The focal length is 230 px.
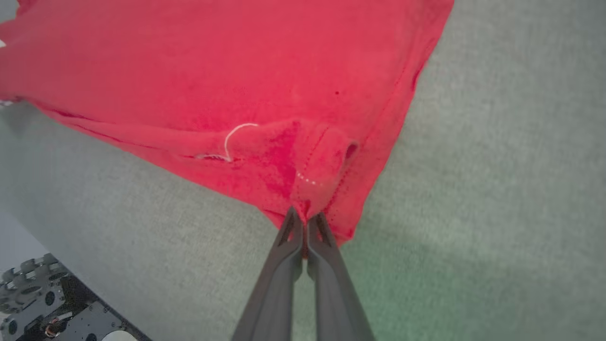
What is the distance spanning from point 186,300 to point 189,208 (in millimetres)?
56

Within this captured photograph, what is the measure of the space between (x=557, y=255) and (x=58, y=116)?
0.341 m

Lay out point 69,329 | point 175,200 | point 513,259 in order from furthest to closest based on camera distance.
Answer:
point 69,329
point 175,200
point 513,259

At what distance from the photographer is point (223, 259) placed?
138 millimetres

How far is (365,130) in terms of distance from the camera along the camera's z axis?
123 millimetres

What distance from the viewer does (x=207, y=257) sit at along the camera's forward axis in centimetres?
14.1

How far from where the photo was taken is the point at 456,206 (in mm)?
120

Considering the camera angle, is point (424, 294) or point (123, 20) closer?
point (424, 294)

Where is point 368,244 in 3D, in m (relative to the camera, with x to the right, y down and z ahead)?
(0.035, 0.040, 0.124)

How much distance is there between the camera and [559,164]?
116 millimetres

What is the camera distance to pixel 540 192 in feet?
0.376

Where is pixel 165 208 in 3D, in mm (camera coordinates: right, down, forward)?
(-90, 26, 153)

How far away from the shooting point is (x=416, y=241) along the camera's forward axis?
0.120 meters

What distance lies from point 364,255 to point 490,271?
0.061 m

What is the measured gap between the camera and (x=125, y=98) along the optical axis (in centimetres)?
16.0

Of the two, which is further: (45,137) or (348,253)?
(45,137)

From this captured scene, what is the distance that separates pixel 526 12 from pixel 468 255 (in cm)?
15.8
